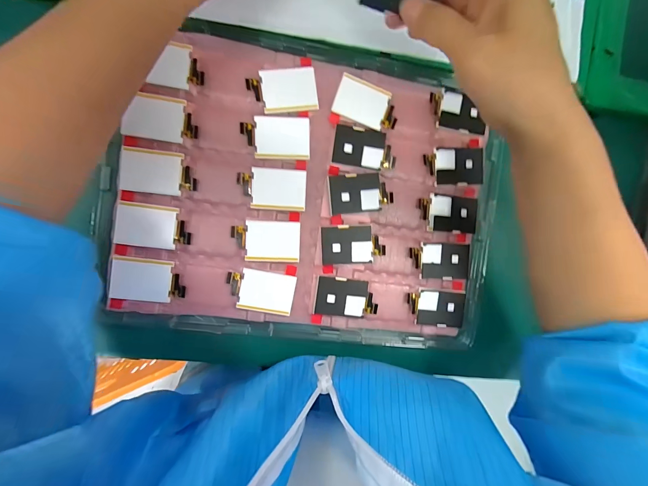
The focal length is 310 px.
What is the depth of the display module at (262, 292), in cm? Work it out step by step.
Edge pixels: (238, 288), (293, 297)
Actual span ≈ 4.9 cm
Span in pixels = √((293 − 238)² + (297 − 288)²) = 56 px
Distance from the camera = focal length × actual span ÷ span in pixels = 310 × 4.9 ÷ 56 = 27.1 cm
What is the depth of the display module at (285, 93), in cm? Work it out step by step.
Edge pixels: (258, 89), (317, 89)
Actual span ≈ 4.9 cm
Span in pixels = 317 − 258 = 59 px
Distance from the camera = focal length × actual span ÷ span in pixels = 310 × 4.9 ÷ 59 = 25.7 cm
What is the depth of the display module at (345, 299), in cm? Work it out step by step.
Edge pixels: (315, 300), (377, 305)
Actual span ≈ 5.7 cm
Span in pixels = √((377 − 315)² + (305 − 300)²) = 62 px
Distance from the camera = focal length × actual span ÷ span in pixels = 310 × 5.7 ÷ 62 = 28.5 cm
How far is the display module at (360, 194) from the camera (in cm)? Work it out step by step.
Edge pixels: (329, 200), (393, 194)
Actual span ≈ 5.8 cm
Span in pixels = √((393 − 329)² + (200 − 194)²) = 64 px
Distance from the camera = focal length × actual span ÷ span in pixels = 310 × 5.8 ÷ 64 = 28.1 cm
